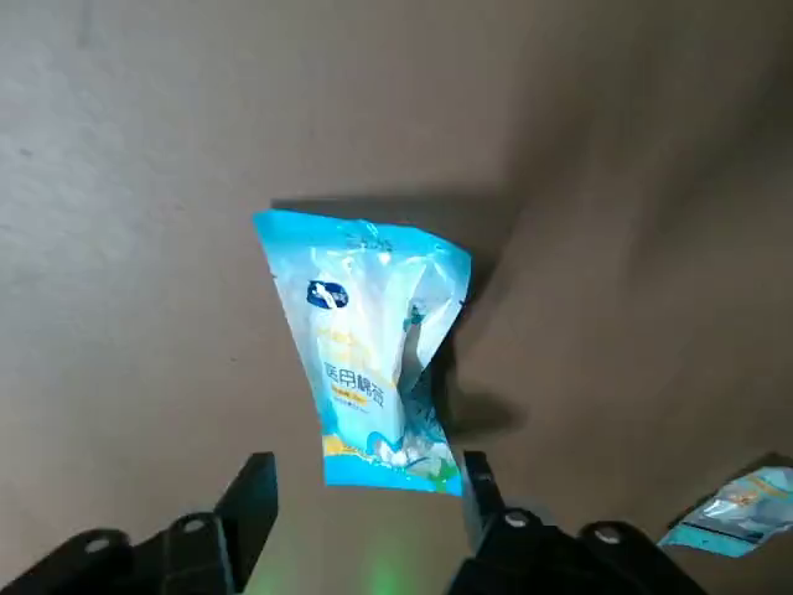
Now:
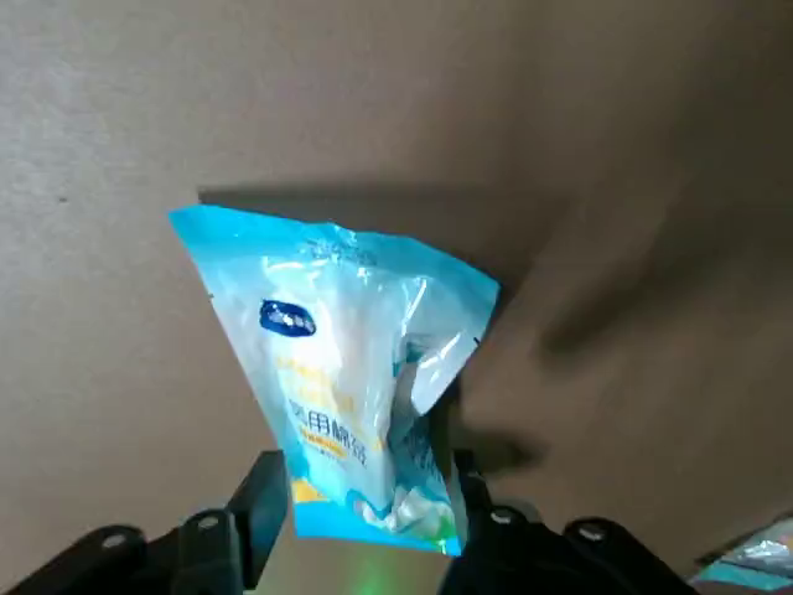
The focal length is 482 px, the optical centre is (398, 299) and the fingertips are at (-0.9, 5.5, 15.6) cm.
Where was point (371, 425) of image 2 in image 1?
[387, 371]
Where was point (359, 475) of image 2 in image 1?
[378, 416]
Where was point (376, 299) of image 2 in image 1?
[391, 276]
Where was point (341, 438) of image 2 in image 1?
[364, 388]
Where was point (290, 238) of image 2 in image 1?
[333, 232]
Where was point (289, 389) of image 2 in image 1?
[325, 353]
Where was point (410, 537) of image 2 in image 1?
[417, 474]
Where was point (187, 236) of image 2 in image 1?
[262, 233]
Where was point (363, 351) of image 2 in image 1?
[381, 316]
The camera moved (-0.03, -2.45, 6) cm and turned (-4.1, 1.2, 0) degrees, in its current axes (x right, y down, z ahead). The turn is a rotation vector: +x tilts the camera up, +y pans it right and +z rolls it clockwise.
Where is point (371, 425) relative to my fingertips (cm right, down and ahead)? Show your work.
Match in image 1: (387, 371)
Lens distortion: small
Without the rotation = (387, 371) rotated by (4.1, -1.2, 0) degrees = (377, 336)
Disparity in y = 336 - 425 = -89 px
Pixels from centre = 336 - 299 = 37 px
Depth = (focal length * move down - pixels from centre * move ahead) / disparity = (482 * (-2.45) - 37 * 6) / (-89) = (-1180.9 - 222) / (-89) = -1402.9 / (-89) = 15.8 cm
Right of the camera = (x - centre x) * depth / focal length = (371 - 398) * 15.8 / 482 = -0.9 cm
Down from the camera = (y - centre y) * depth / focal length = (425 - 299) * 15.8 / 482 = 4.1 cm
Offset = (right, down, depth) - fingertips = (-0.9, 4.1, 15.8) - (-0.9, 5.5, 15.6) = (0.0, -1.4, 0.2) cm
Between the fingers? maybe
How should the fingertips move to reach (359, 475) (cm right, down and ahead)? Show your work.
Match in image 1: (378, 416)
Lens distortion: small
Without the rotation = (378, 416) rotated by (4.1, -1.2, 0) degrees = (368, 380)
Disparity in y = 380 - 475 = -95 px
Pixels from centre = 380 - 299 = 81 px
Depth = (focal length * move down - pixels from centre * move ahead) / disparity = (482 * (-2.45) - 81 * 6) / (-95) = (-1180.9 - 486) / (-95) = -1666.9 / (-95) = 17.5 cm
Right of the camera = (x - centre x) * depth / focal length = (359 - 398) * 17.5 / 482 = -1.4 cm
Down from the camera = (y - centre y) * depth / focal length = (475 - 299) * 17.5 / 482 = 6.4 cm
Offset = (right, down, depth) - fingertips = (-1.4, 6.4, 17.5) - (-0.9, 5.5, 15.6) = (-0.5, 0.9, 1.9) cm
Between the fingers? no
